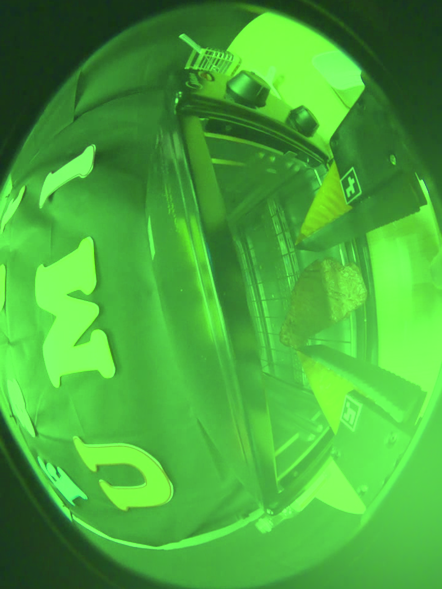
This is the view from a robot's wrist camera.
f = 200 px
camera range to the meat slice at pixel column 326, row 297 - 14.4 cm
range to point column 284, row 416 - 16.3 cm
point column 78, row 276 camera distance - 36.4 cm
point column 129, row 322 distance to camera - 39.7 cm
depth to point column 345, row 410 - 6.4 cm
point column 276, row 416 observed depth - 16.8 cm
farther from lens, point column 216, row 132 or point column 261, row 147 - point column 261, row 147
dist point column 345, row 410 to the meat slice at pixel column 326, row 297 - 10.2 cm
